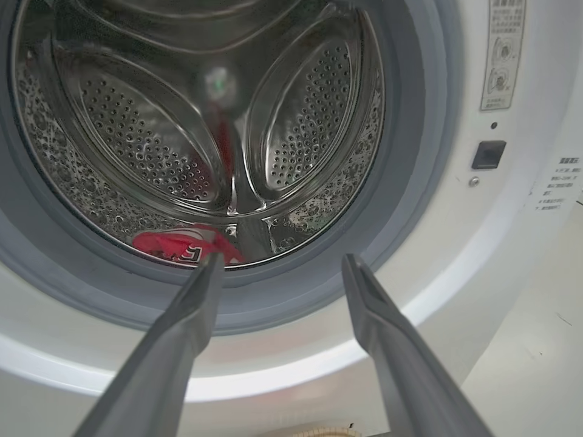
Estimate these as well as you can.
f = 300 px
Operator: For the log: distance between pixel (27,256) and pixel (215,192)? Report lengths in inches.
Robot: 14.8
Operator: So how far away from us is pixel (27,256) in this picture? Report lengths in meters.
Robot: 0.183
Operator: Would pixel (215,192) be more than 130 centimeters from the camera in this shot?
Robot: No.
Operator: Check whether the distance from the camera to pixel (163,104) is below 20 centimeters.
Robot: No.
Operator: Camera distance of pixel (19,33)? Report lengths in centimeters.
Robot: 16.7
